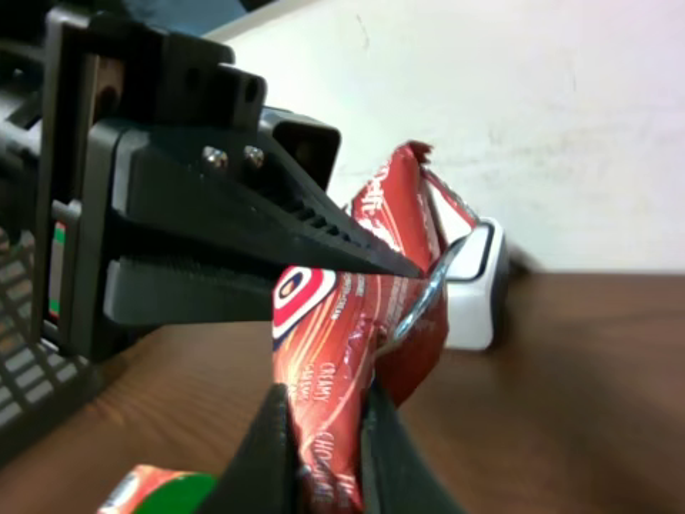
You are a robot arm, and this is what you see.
* **estimated depth of pixel (120, 317):** 119 mm.
* **lens-to-pixel (491, 361) distance:** 427 mm.
* **pixel (455, 60) camera depth:** 481 mm.
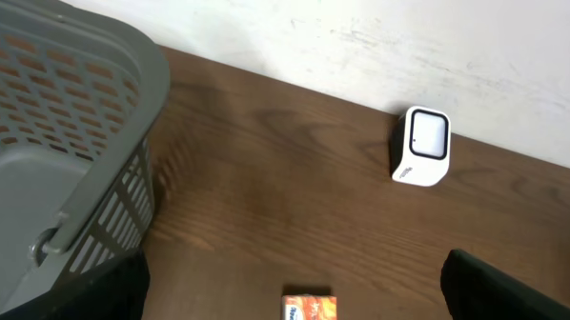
* **estimated depth of pixel (43, 199):** 429 mm.
* **lens-to-pixel (328, 95) distance:** 632 mm.
* **pixel (552, 198) camera depth:** 616 mm.
